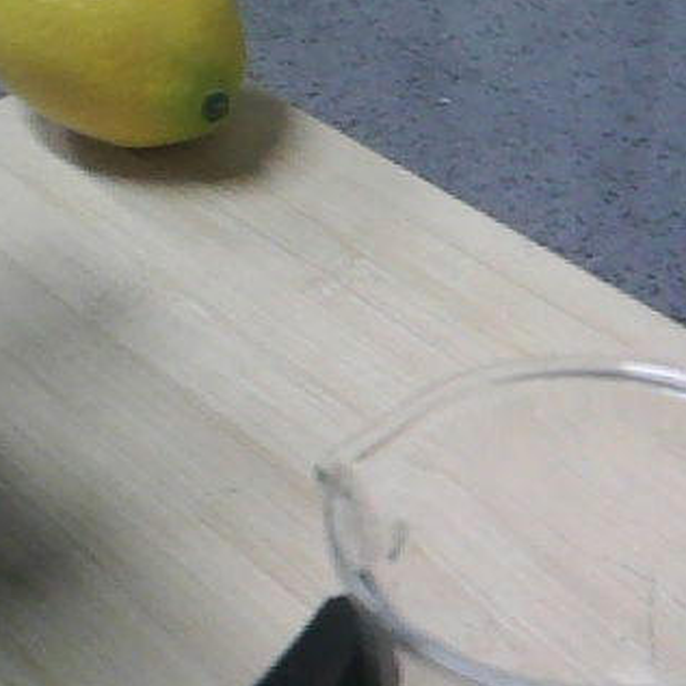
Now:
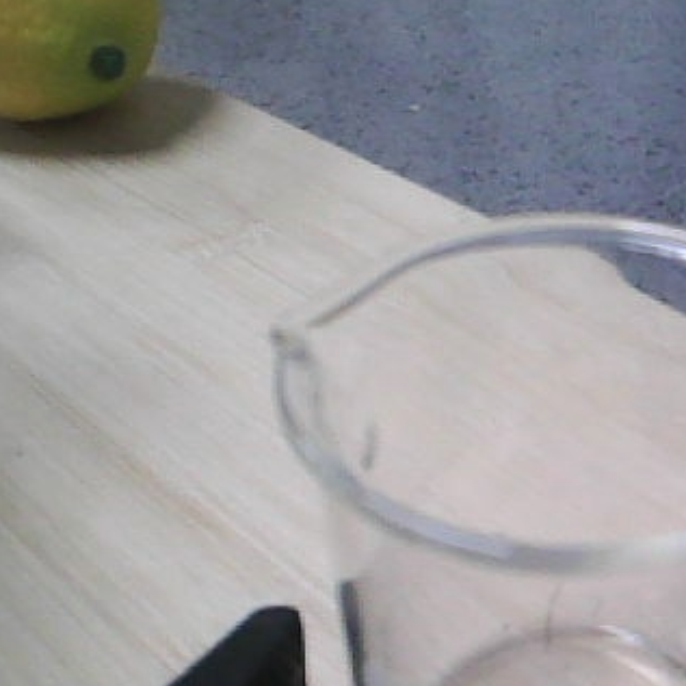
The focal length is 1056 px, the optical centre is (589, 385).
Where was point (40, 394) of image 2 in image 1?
[233, 438]
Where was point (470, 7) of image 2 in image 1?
out of view
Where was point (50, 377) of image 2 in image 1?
[237, 421]
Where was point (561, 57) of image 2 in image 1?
[569, 38]
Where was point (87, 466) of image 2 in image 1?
[293, 505]
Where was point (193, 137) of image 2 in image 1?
[279, 160]
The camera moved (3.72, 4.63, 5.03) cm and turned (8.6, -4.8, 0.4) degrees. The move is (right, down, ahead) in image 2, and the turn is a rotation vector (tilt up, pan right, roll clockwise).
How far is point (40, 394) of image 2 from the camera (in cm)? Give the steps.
Same point in image 1: (233, 438)
Lens distortion: small
Without the rotation = (233, 438) rotated by (-8.6, 4.8, -0.4) degrees = (324, 598)
Shift in x = 324 − 40 = 284 px
Pixels from centre = 324 − 589 = -265 px
Depth = (focal length × move right − pixels from centre × move ahead) / shift = (1056 × 3.72 − (-265) × 5.03) / 284 = (3928.32 − (-1332.95)) / 284 = 5261.27 / 284 = 18.5 cm
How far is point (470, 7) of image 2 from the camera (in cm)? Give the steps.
Same point in image 1: out of view, so can't triangulate
Estimated depth ≈ 42.7 cm
